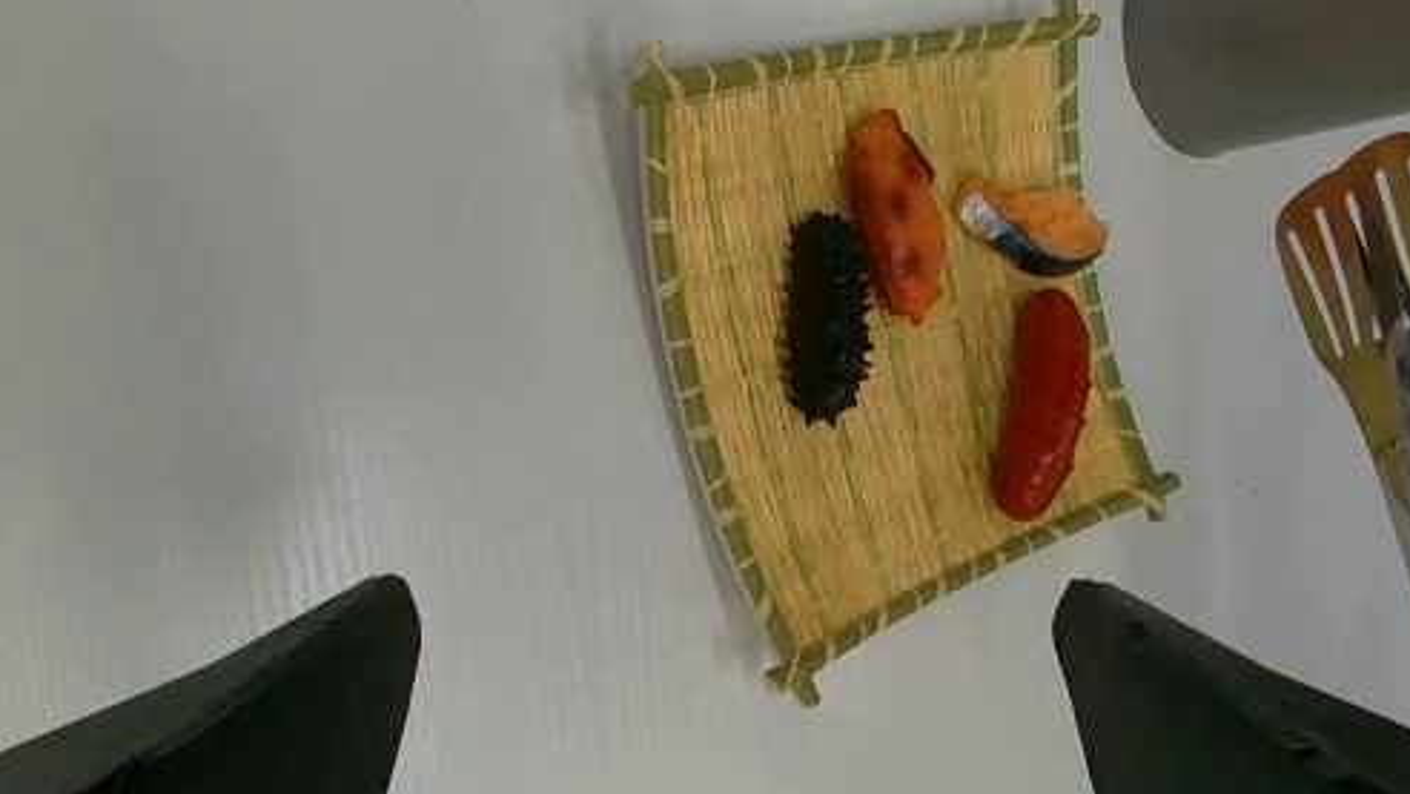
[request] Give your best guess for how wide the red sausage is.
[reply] 31 millimeters
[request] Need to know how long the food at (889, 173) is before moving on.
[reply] 75 millimeters
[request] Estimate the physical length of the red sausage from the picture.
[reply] 94 millimeters
